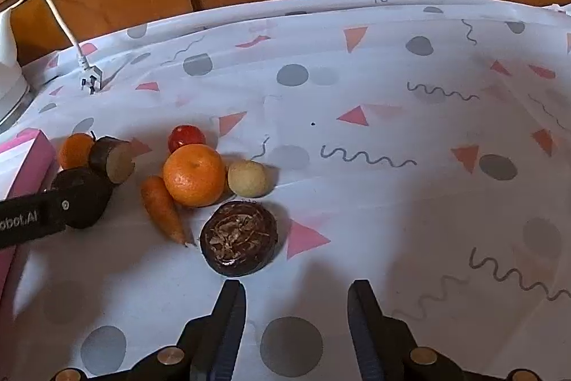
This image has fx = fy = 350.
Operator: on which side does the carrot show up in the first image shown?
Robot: left
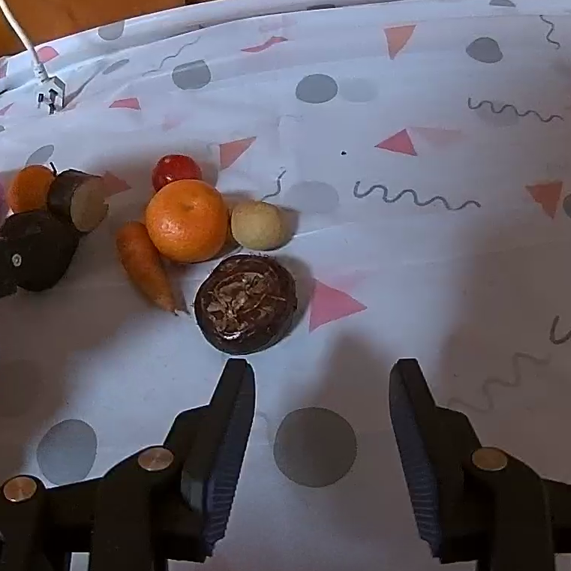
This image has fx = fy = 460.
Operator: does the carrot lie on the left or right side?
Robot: left
